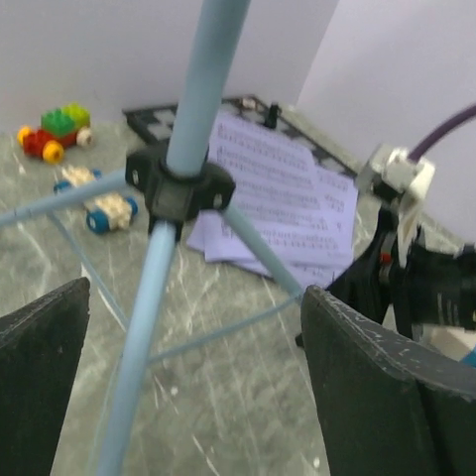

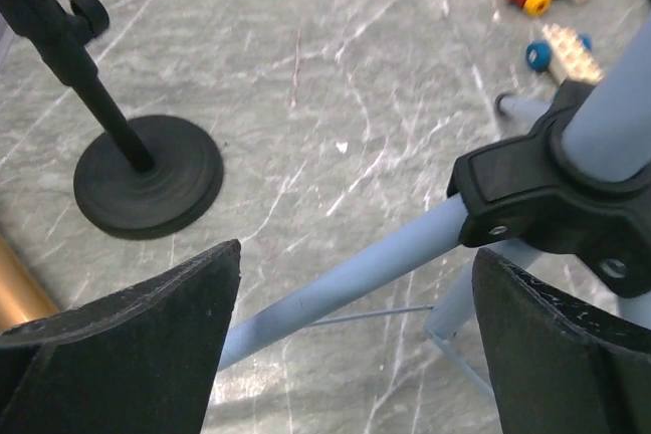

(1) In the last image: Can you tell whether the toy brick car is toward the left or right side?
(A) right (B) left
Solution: A
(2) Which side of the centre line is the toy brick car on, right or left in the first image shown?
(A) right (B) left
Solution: B
